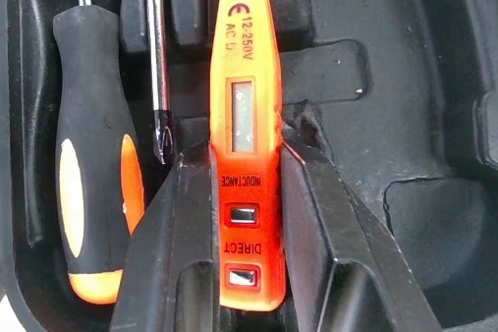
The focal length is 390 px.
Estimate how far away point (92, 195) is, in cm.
9.8
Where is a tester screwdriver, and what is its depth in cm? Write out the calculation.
Position in the image: (244, 83)
Endpoints: (210, 104), (281, 102)
Size in pixels = √((281 − 210)² + (104 − 102)²) = 71 px
True size ≈ 1.7 cm
Depth = focal length × true size / size in pixels = 390 × 1.7 / 71 = 9.3 cm
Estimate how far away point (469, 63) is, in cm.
10.2
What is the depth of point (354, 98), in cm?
11.7
